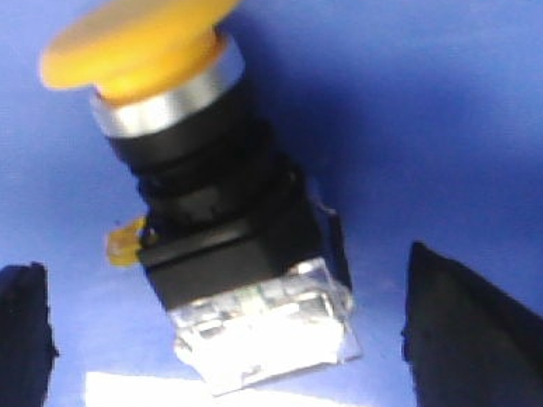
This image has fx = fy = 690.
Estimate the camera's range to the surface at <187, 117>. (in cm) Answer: 11.8 centimetres
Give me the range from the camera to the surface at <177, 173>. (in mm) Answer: 124 millimetres
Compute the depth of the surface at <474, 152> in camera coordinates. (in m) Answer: 0.147 metres
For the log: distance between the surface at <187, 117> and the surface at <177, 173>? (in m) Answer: 0.012 metres
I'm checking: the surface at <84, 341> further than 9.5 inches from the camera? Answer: no
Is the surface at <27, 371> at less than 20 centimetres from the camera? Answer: yes
